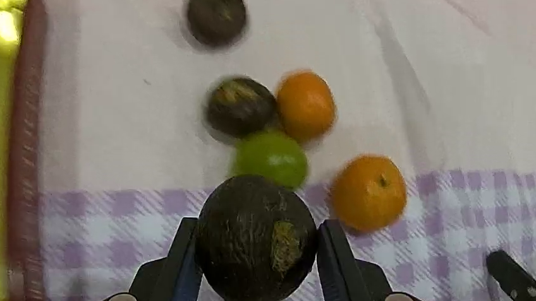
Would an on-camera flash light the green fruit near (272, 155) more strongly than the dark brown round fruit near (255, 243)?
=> no
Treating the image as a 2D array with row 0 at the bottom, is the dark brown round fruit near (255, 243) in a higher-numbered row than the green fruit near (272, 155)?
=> no
